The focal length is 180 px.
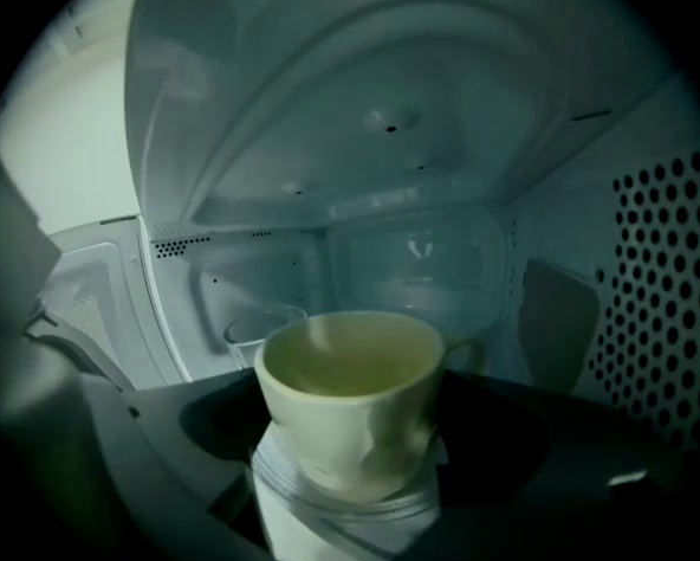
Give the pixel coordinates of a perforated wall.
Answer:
(676, 275)

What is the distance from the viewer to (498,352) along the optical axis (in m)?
0.159

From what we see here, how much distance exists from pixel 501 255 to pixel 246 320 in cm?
33.7

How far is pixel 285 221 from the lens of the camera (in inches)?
8.99

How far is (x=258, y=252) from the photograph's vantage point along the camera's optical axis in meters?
0.230

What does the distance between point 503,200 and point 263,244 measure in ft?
0.974

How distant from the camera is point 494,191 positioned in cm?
13.2

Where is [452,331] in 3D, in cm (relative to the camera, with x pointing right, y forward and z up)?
(14.8, 23.2, -7.5)

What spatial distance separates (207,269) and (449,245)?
29.6 centimetres

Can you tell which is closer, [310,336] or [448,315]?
[310,336]

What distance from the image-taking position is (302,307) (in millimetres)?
302

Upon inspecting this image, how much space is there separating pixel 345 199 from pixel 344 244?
10.7cm

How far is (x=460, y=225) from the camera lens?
0.197 metres

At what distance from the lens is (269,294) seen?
253 millimetres

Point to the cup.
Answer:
(351, 387)

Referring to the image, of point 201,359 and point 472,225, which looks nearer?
point 201,359

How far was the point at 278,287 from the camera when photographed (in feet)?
0.871

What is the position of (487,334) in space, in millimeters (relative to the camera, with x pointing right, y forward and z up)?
(182, 195, -72)

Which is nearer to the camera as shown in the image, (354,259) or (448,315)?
(448,315)
